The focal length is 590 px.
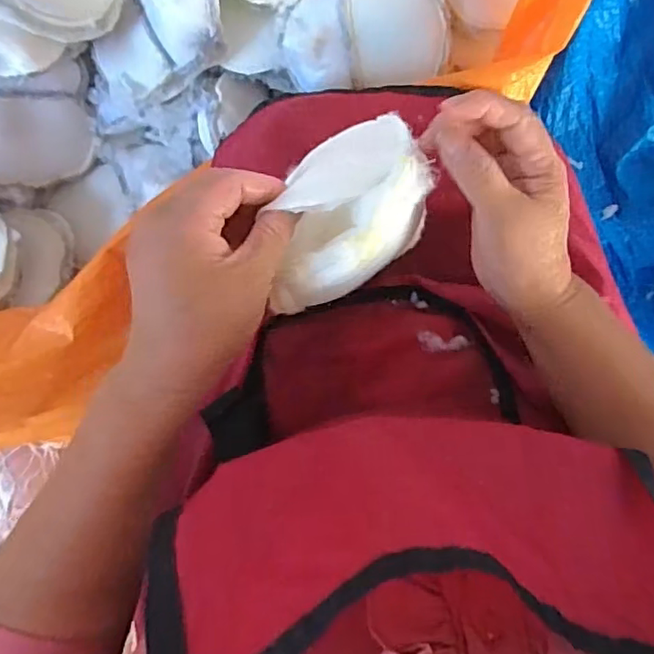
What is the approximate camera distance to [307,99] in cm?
51.2

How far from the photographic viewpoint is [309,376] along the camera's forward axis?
0.436 meters

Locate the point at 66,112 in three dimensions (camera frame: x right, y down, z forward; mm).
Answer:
(-282, -238, 664)

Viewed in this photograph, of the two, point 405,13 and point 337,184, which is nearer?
point 337,184

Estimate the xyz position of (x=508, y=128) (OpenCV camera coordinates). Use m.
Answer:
(0.101, -0.110, 0.308)

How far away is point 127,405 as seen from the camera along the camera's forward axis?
12.29 inches

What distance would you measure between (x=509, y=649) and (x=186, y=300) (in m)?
0.202

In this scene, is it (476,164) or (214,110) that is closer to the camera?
(476,164)

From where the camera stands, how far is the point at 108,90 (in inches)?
25.80

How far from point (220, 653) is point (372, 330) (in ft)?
0.882

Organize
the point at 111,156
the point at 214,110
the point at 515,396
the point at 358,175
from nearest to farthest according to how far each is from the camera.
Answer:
the point at 358,175 → the point at 515,396 → the point at 214,110 → the point at 111,156

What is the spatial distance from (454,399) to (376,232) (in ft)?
0.554

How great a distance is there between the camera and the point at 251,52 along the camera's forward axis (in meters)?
0.622

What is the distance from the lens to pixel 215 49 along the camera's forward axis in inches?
23.48

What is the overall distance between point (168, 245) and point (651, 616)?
25.5cm

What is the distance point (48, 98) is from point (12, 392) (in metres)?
0.311

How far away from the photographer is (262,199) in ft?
1.062

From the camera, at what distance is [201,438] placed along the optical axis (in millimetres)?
430

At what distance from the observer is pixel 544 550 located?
23.2cm

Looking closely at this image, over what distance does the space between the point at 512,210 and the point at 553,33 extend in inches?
12.75

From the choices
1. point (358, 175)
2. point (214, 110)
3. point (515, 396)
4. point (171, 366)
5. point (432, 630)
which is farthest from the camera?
point (214, 110)

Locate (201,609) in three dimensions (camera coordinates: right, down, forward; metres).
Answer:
(-0.044, 0.102, 0.228)

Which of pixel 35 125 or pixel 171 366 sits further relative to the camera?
pixel 35 125
